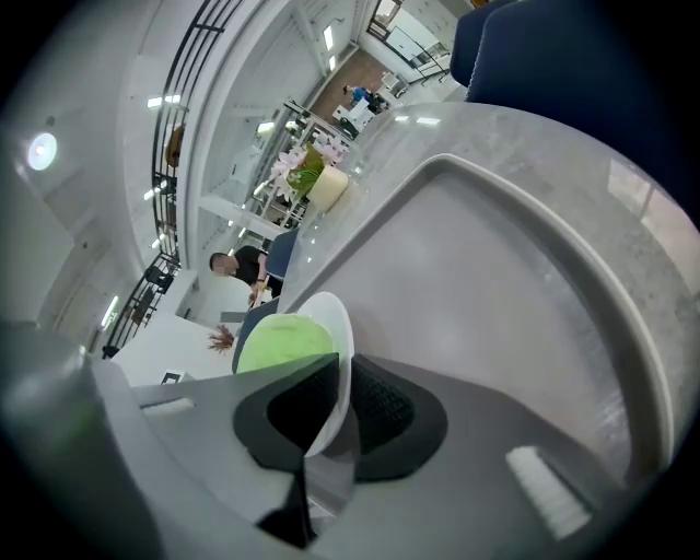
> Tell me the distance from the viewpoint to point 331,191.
41.5cm
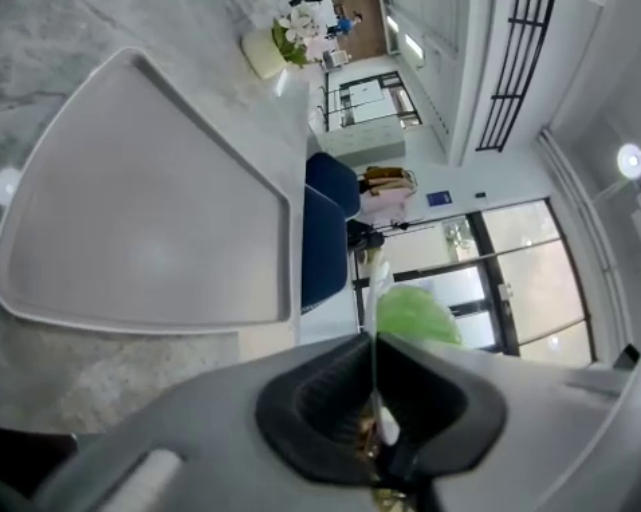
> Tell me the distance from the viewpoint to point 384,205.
350.1cm
